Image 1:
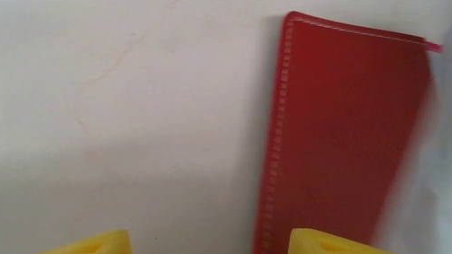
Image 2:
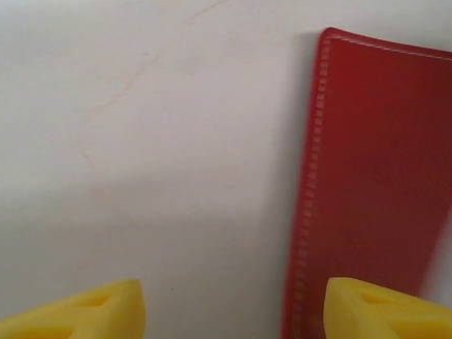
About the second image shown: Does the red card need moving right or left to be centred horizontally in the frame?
Left.

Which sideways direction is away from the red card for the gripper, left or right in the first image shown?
Left.

